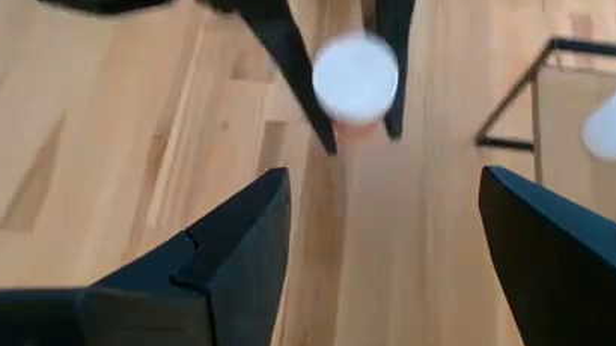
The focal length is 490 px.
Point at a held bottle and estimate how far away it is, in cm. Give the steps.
Position in the image: (356, 78)
Opposite edges: (336, 38), (377, 120)
Size in pixels = sqrt((377 - 336)**2 + (120 - 38)**2) = 92 px
Real size ~ 3.0 cm
Depth = focal length * real size / size in pixels = 490 * 3.0 / 92 = 16.0 cm
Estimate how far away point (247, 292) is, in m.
0.072
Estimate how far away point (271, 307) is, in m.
0.087
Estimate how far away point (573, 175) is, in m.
0.305
